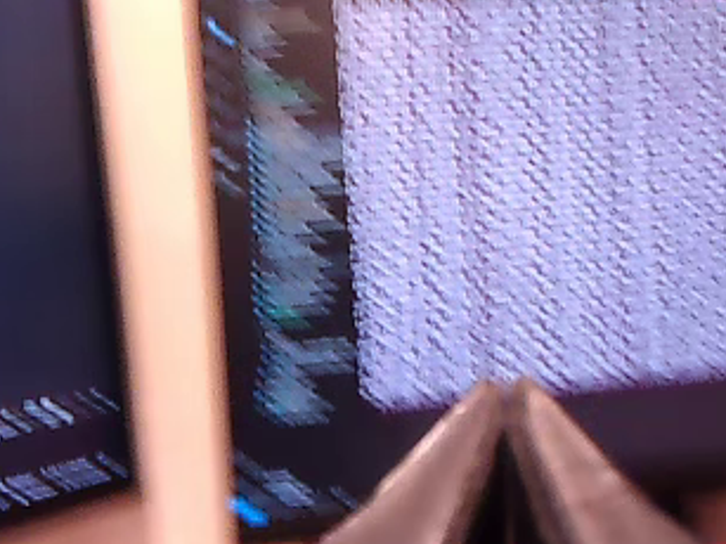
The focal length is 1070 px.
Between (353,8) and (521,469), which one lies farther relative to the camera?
(353,8)

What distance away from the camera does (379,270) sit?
57.2 centimetres

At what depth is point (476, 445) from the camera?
0.368 feet

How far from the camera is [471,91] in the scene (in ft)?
1.86

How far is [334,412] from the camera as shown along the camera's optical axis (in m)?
0.58

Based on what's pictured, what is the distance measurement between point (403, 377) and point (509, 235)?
0.10 m

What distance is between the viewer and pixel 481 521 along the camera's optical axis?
0.343 ft

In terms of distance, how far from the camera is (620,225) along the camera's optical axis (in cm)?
57.7

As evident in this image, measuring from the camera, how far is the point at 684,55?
0.57m

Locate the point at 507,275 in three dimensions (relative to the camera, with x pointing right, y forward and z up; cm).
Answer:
(7.8, 57.6, -0.2)

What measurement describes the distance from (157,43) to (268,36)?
0.12 metres

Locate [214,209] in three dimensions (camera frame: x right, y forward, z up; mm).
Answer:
(-77, 565, 33)

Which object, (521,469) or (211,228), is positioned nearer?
(521,469)

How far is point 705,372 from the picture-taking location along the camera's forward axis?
58.5 centimetres

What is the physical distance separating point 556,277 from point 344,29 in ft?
0.58

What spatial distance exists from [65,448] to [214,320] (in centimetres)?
11.9

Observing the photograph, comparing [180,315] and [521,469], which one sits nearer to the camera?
[521,469]

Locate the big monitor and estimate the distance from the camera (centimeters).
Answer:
(665,209), 57.8 centimeters
